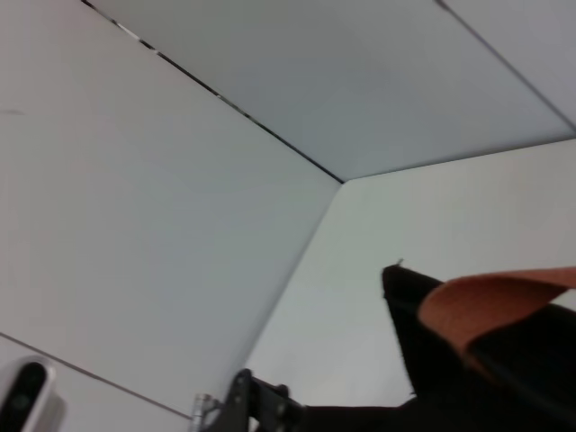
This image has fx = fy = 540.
From the viewpoint of this photo, the surface at [453, 14] is 408 millimeters away.
From the viewpoint of this photo, the surface at [119, 284] is 718 millimeters away.
The surface at [308, 237] is at a depth of 831 millimeters.
